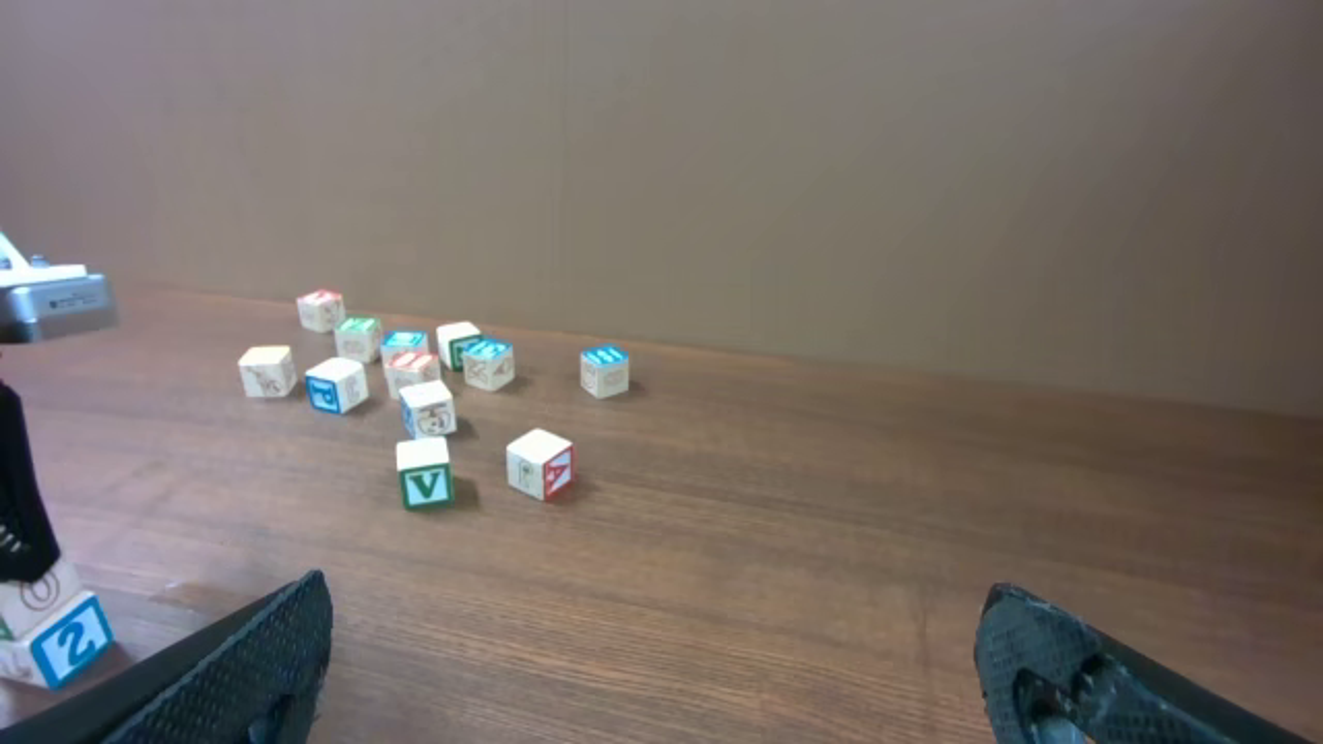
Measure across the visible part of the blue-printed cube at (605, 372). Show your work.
Physical size ≈ 4.1 cm
Edge pixels: (605, 346), (605, 397)
Size in pixels = 397 - 346 = 51 px
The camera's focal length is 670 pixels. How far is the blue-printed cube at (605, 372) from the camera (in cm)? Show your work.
Distance from the camera = focal length * physical size / size in pixels = 670 * 4.1 / 51 = 53.9 cm
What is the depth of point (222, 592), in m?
0.332
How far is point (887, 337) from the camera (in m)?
0.586
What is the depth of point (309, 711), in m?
0.090
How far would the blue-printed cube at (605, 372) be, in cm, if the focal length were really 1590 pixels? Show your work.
Distance from the camera = focal length * physical size / size in pixels = 1590 * 4.1 / 51 = 127.8 cm
